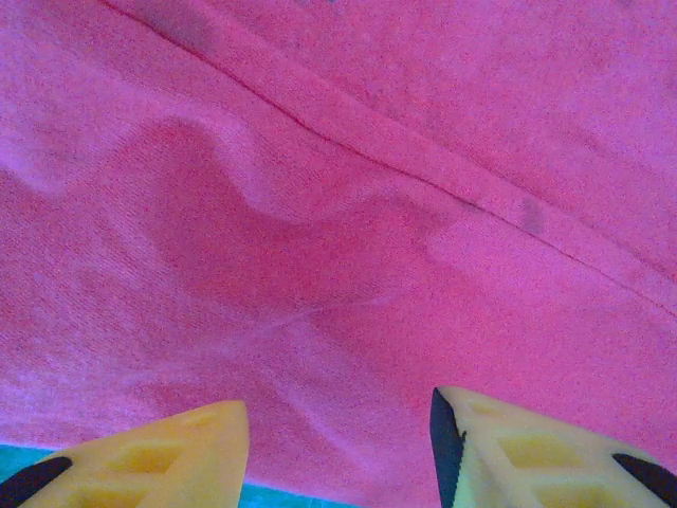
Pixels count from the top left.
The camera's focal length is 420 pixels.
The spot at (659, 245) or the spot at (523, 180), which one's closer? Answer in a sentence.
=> In the comparison between the spot at (523, 180) and the spot at (659, 245), the closer to the camera is the spot at (523, 180).
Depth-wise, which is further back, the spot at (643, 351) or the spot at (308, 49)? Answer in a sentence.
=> Of the spot at (643, 351) and the spot at (308, 49), the one sitting further away is the spot at (643, 351).
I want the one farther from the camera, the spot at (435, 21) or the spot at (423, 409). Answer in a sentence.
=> For the spot at (435, 21) versus the spot at (423, 409), the deeper object is the spot at (423, 409).
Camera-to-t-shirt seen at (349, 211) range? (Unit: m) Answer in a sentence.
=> From the viewpoint of this photo, the t-shirt seen at (349, 211) is 0.118 metres away.
